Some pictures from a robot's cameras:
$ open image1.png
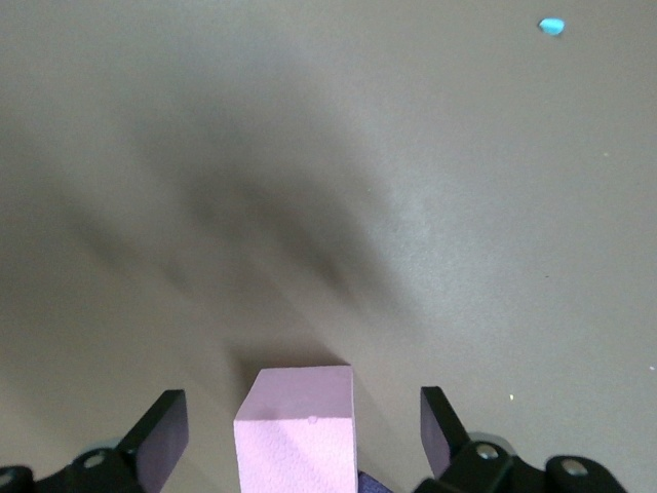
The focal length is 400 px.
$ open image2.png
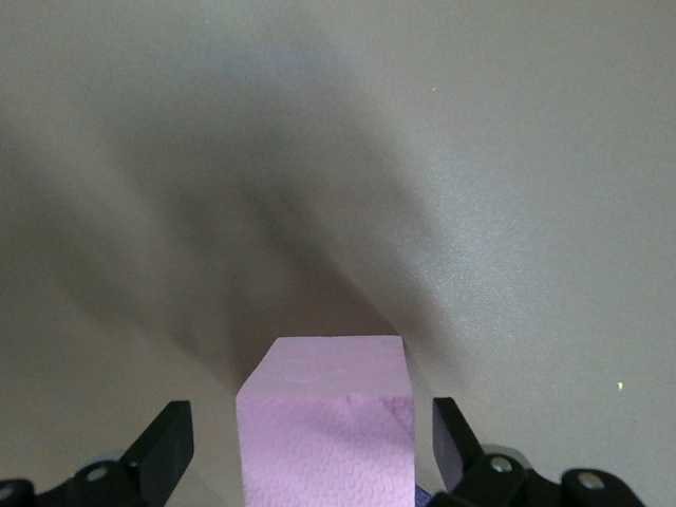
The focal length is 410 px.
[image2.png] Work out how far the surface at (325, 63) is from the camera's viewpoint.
175 millimetres
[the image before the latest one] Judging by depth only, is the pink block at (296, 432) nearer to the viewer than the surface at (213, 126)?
yes
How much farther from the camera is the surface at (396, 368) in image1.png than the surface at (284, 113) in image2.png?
72 millimetres
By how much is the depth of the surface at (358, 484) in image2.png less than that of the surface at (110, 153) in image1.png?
105 millimetres
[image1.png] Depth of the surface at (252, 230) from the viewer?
243 millimetres
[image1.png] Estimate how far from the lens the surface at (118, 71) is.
232 millimetres
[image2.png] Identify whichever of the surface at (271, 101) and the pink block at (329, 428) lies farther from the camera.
the surface at (271, 101)
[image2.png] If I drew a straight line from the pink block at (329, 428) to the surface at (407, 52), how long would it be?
152 millimetres
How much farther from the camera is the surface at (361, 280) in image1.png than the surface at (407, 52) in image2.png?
72 millimetres
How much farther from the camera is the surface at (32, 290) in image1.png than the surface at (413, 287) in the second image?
65 millimetres
